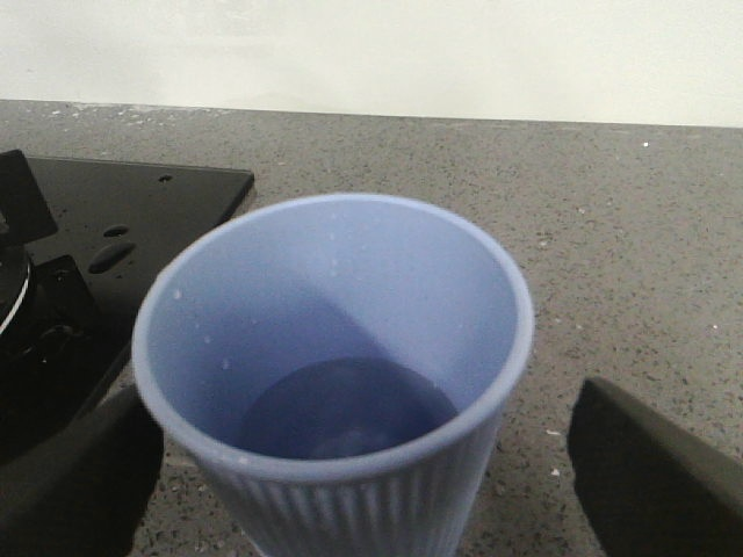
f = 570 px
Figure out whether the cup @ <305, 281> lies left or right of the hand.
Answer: left
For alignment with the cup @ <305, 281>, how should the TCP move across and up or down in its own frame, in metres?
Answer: 0.017 to the left and 0.021 up
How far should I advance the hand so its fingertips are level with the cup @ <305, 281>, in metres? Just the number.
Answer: 0.023
